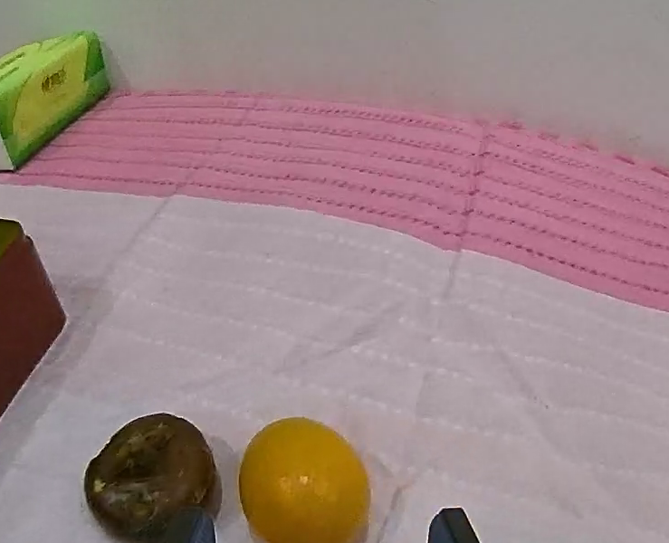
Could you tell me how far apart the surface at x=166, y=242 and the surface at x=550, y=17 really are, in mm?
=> 261 mm.
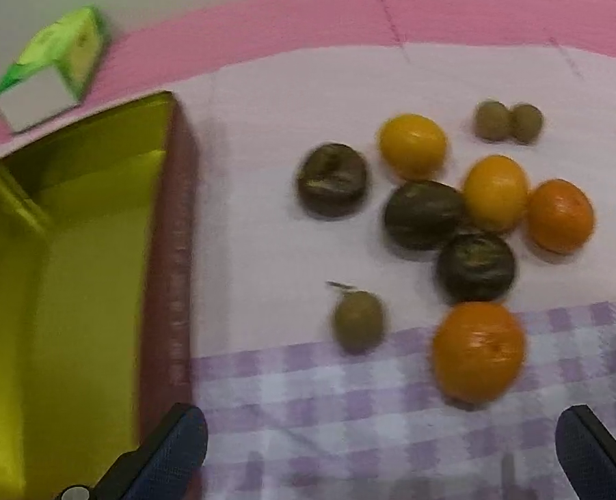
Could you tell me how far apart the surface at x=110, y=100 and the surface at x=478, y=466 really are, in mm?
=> 404 mm.
